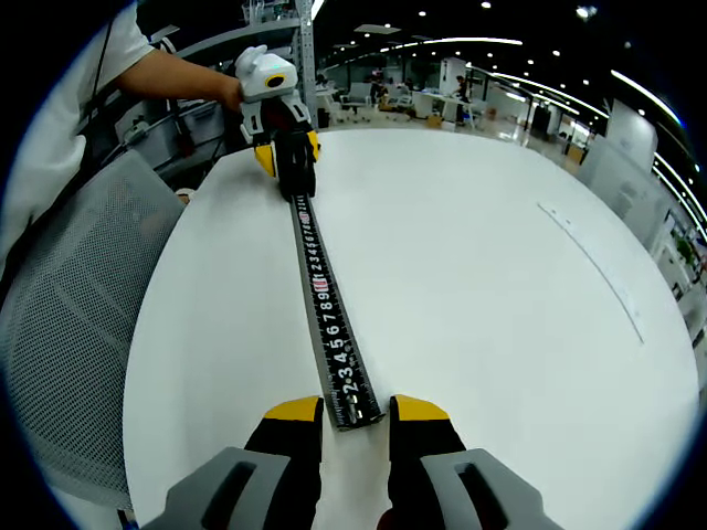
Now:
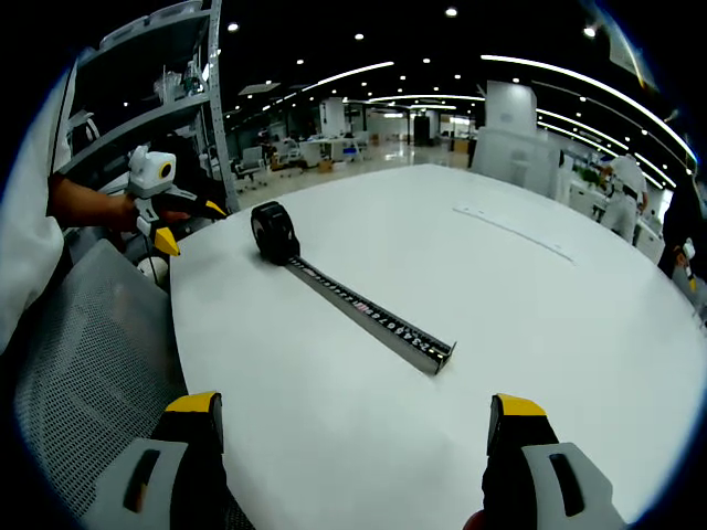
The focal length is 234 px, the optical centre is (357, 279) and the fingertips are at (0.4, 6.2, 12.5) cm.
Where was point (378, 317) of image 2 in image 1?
[327, 309]
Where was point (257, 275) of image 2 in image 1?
[263, 206]
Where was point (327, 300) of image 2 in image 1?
[297, 259]
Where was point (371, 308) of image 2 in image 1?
[330, 292]
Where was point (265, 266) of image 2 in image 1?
[274, 198]
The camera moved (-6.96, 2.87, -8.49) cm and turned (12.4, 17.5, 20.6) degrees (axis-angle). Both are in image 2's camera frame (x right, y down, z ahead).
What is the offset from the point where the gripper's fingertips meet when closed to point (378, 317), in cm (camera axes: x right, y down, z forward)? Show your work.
Match in image 1: (327, 309)
Lens distortion: small
Without the rotation = (327, 309) rotated by (-12.4, -17.5, -20.6) degrees = (271, 391)
Parallax in x = 271 - 378 = -107 px
Pixels from centre = 271 - 357 = -86 px
Depth = (focal length * move right - pixels from centre * move ahead) / parallax = (234 * (-6.96) - (-86) * (-8.49)) / (-107) = (-1628.64 - 730.14) / (-107) = -2358.78 / (-107) = 22.0 cm
Right of the camera = (x - centre x) * depth / focal length = (378 - 357) * 22.0 / 234 = 2.0 cm
Down from the camera = (y - centre y) * depth / focal length = (317 - 279) * 22.0 / 234 = 3.6 cm
Offset = (right, down, depth) - fingertips = (2.0, 3.6, 22.0) - (0.4, 6.2, 12.5) = (1.6, -2.6, 9.5) cm
Between the fingers? no
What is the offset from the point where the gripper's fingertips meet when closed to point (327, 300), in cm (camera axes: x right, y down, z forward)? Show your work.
Match in image 1: (297, 259)
Lens distortion: small
Without the rotation = (297, 259) rotated by (-12.4, -17.5, -20.6) degrees = (217, 350)
Parallax in x = 217 - 327 = -110 px
Pixels from centre = 217 - 357 = -140 px
Depth = (focal length * move right - pixels from centre * move ahead) / parallax = (234 * (-6.96) - (-140) * (-8.49)) / (-110) = (-1628.64 - 1188.6) / (-110) = -2817.24 / (-110) = 25.6 cm
Right of the camera = (x - centre x) * depth / focal length = (327 - 357) * 25.6 / 234 = -3.3 cm
Down from the camera = (y - centre y) * depth / focal length = (300 - 279) * 25.6 / 234 = 2.3 cm
Offset = (right, down, depth) - fingertips = (-3.3, 2.3, 25.6) - (0.4, 6.2, 12.5) = (-3.7, -3.9, 13.1) cm
Between the fingers? no
